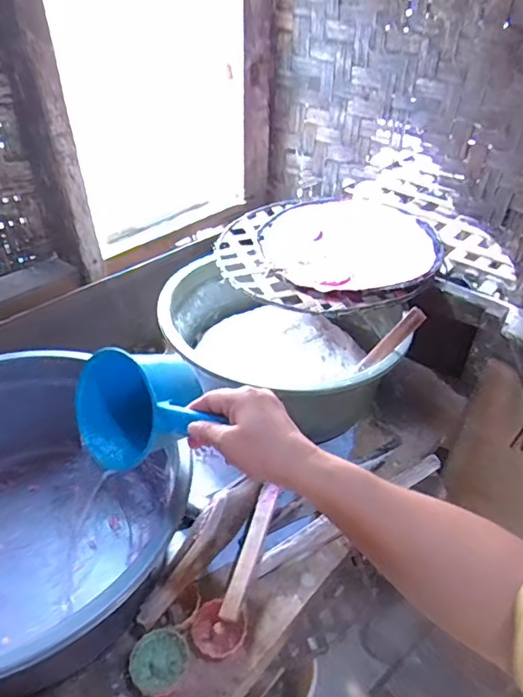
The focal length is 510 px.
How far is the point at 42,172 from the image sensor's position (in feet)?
2.919

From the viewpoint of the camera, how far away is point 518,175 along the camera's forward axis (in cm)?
88.9

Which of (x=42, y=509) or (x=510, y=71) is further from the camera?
(x=510, y=71)

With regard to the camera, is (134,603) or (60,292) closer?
(134,603)

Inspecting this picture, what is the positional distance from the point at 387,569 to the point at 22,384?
0.584m

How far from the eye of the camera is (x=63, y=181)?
914 mm

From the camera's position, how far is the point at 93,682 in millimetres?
556

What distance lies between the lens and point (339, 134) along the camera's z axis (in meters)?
1.085

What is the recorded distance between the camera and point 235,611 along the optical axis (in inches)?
22.99

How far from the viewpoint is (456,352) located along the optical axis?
892mm

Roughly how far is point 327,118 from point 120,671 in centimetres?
103.5

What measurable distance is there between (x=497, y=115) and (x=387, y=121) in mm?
212

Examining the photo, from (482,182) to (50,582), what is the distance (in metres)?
0.945

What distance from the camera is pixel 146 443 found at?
0.491 metres

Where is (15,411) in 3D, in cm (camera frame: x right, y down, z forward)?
(-36.6, 9.4, 75.8)

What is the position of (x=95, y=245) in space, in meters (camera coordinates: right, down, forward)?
(-0.313, -0.194, 0.959)

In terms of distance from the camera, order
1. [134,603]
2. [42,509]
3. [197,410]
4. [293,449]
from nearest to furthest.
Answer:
1. [293,449]
2. [197,410]
3. [134,603]
4. [42,509]

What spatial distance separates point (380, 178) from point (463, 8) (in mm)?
607

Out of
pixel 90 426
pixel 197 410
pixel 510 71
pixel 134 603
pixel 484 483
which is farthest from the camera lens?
pixel 484 483

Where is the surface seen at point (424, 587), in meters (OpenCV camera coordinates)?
(0.118, 0.173, 0.367)

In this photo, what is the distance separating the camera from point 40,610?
0.608 metres

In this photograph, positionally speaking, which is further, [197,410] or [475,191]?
[475,191]

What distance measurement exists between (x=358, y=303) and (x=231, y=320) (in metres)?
0.293
